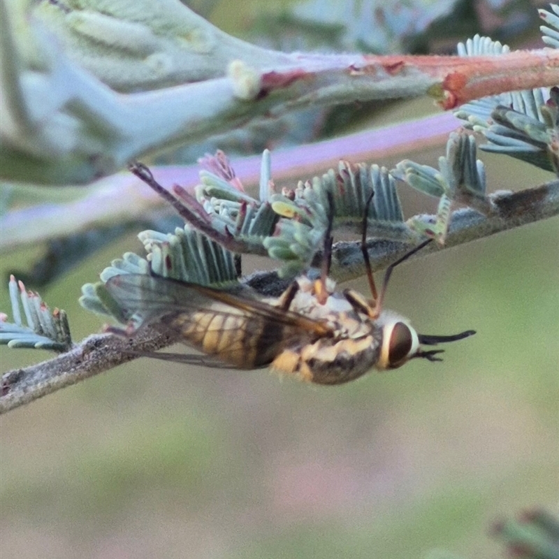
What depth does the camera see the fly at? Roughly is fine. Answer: I'd estimate 0.05 metres.
